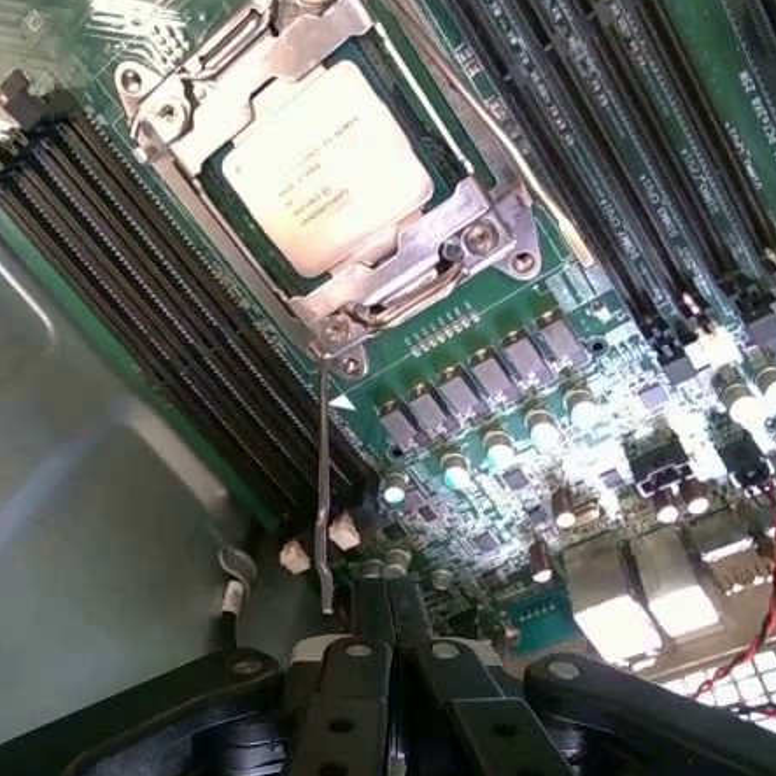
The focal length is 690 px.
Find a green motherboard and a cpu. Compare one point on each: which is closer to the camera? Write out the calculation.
Green motherboard: at (598, 359), depth ≈ 19.1 cm
Cpu: at (324, 165), depth ≈ 17.0 cm
Comparison: 17.0 < 19.1
Answer: cpu
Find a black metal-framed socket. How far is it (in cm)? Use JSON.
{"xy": [466, 240], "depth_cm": 17.5}
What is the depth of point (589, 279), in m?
0.181
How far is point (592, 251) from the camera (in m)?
0.176
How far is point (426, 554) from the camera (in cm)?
23.7
